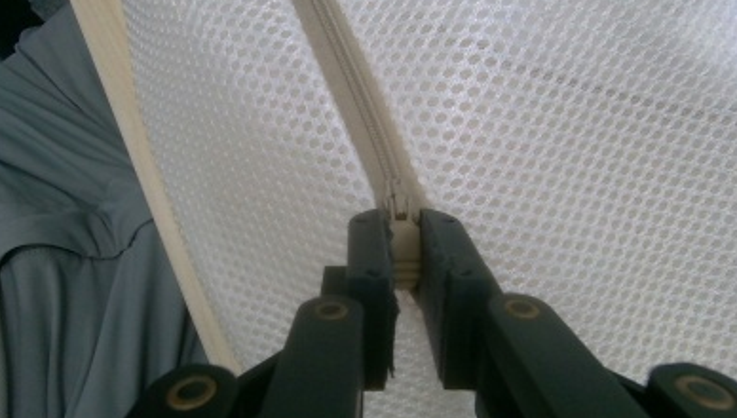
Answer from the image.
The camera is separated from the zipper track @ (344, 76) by 4.4 in.
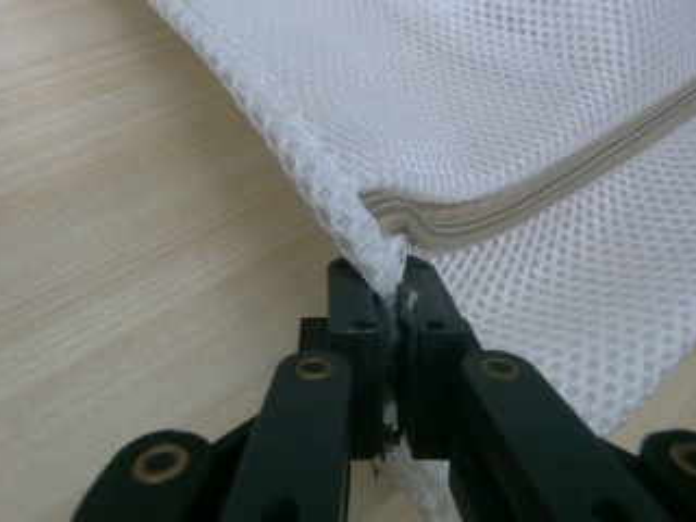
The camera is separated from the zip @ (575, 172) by 6.9 in.
